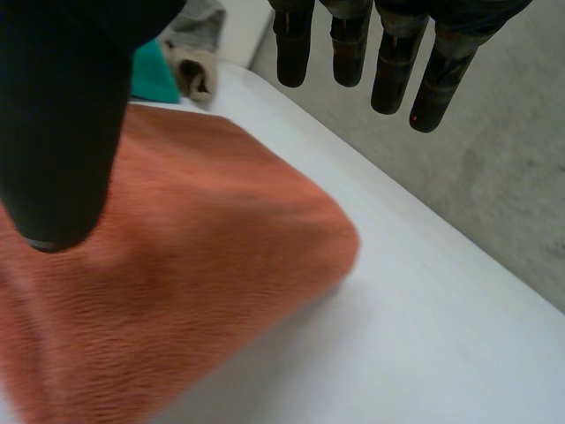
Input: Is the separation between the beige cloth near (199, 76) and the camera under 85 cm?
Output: Yep.
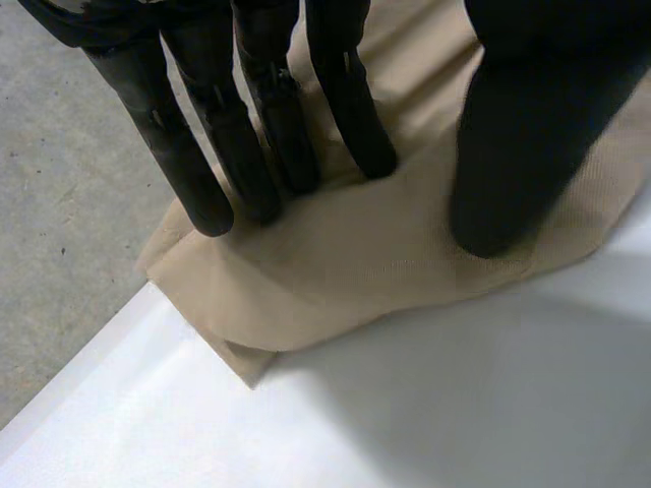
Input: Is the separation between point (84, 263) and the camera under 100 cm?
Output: Yep.
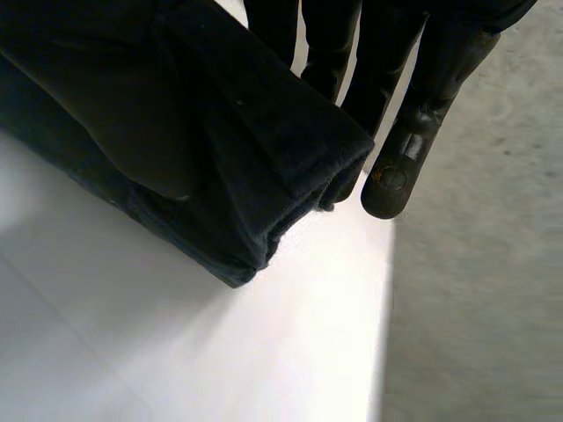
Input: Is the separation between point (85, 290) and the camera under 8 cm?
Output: Nope.
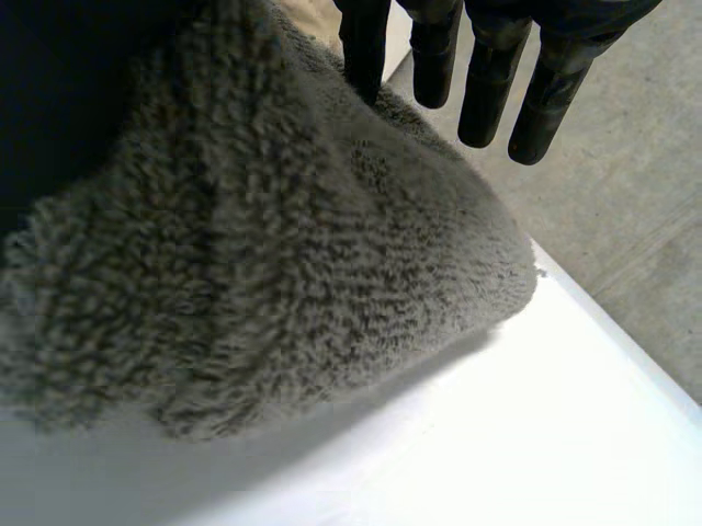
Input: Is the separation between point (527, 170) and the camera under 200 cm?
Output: Yep.
